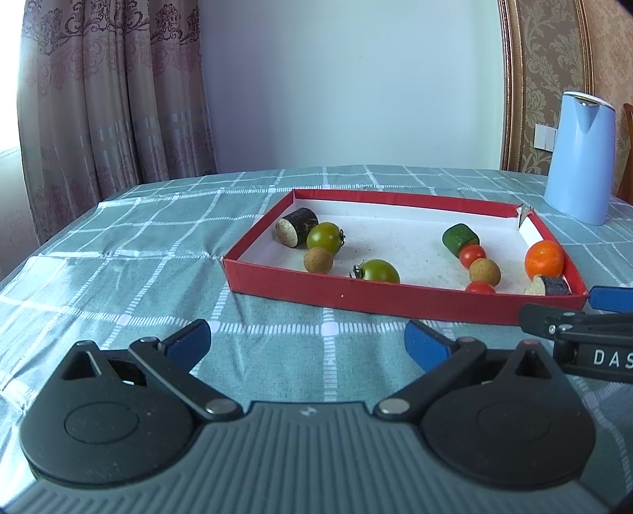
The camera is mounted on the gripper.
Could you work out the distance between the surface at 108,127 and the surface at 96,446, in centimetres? 95.4
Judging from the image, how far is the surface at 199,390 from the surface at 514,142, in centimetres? 111.9
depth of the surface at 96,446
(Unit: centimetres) 3.8
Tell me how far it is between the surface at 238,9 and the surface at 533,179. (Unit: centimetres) 125.6
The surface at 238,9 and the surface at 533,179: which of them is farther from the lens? surface at 238,9
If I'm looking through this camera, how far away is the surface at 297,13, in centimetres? 89.0
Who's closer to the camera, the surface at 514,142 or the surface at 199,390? surface at 199,390
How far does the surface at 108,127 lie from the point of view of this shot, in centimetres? 68.9
